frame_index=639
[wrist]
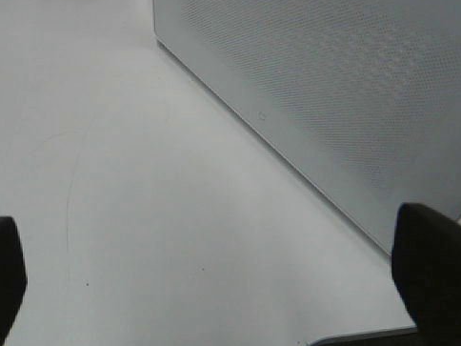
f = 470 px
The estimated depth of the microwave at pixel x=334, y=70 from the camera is 337 mm.
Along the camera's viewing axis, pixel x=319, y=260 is 405 mm out.
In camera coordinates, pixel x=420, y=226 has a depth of 111 mm.
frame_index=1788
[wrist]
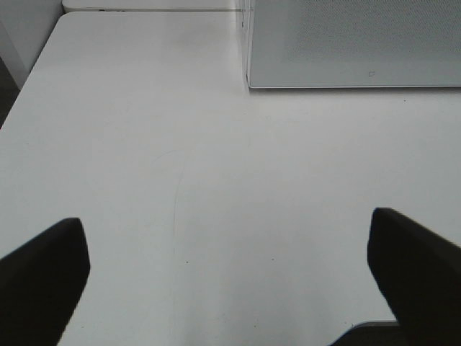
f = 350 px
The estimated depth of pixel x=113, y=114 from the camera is 537 mm.
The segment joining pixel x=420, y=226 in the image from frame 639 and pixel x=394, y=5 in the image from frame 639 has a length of 202 mm.
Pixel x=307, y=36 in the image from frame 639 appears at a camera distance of 342 mm.
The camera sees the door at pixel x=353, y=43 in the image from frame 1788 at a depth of 497 mm.
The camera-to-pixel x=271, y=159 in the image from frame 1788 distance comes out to 479 mm.
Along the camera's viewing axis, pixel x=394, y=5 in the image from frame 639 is 272 mm out.
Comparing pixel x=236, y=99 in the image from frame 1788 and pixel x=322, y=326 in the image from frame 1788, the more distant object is pixel x=236, y=99 in the image from frame 1788.
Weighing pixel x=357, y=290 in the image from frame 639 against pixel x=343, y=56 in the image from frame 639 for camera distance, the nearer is pixel x=343, y=56 in the image from frame 639.
